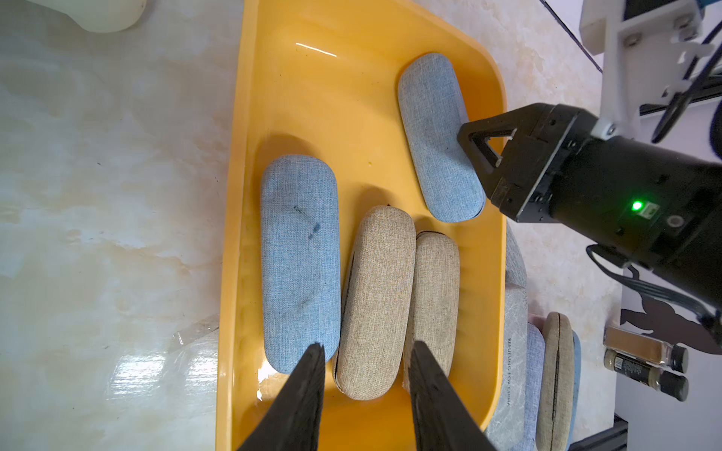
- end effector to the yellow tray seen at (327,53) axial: 0.211 m
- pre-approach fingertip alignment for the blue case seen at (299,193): Left: 0.046 m; up: 0.019 m
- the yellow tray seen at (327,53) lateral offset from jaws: Left: 0.032 m
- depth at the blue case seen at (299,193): 0.187 m
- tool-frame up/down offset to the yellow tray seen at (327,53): Up: 0.110 m
